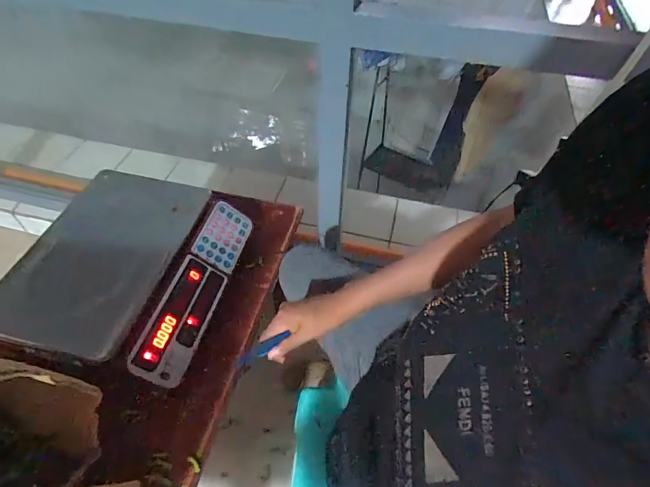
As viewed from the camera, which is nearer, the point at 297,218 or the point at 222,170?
the point at 297,218

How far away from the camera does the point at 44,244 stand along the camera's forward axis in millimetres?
626

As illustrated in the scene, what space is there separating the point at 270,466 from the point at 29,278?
0.649 m

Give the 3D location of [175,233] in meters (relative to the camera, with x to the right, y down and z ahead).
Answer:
(-0.269, -0.019, 0.694)

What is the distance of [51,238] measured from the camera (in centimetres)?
63.1

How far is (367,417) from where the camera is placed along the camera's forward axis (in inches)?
16.17

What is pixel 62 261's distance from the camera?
2.038ft

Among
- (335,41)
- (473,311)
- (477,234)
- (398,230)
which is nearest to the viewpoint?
(473,311)

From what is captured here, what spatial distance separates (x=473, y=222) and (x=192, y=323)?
1.460 ft

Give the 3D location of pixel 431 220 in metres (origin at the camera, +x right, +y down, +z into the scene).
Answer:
(0.369, -0.081, 1.334)

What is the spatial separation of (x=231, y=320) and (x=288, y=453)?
18.26 inches

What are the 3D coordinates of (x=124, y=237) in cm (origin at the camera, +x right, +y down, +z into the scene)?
(-34.8, -1.0, 66.6)

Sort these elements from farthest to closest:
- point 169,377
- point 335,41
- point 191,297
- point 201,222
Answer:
1. point 335,41
2. point 201,222
3. point 191,297
4. point 169,377

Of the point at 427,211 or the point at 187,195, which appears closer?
the point at 187,195

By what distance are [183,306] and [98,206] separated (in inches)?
9.63

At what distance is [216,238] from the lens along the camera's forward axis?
69.9 cm

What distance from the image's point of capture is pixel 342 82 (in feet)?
3.223

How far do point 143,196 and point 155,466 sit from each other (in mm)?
438

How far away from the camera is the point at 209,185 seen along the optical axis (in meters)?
1.429

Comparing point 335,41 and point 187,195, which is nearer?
point 187,195

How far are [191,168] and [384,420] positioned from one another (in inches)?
49.46

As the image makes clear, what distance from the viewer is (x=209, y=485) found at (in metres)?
0.860

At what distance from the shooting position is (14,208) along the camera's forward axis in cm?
126.0
